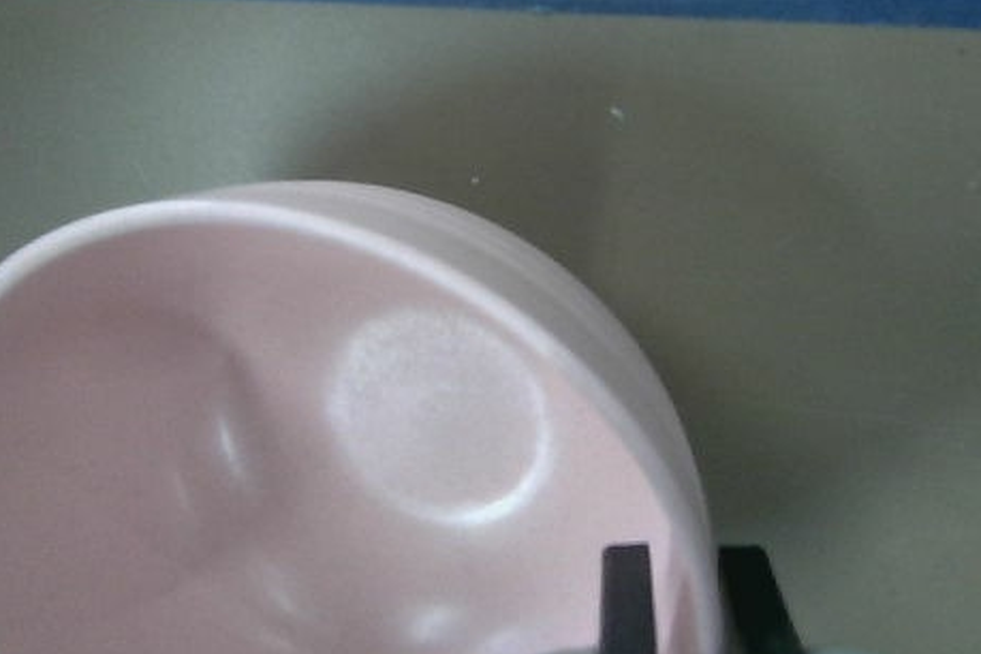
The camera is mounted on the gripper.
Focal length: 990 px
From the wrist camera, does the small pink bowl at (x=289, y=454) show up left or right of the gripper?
Should be left.
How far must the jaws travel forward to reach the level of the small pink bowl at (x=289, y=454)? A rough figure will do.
3 centimetres forward.
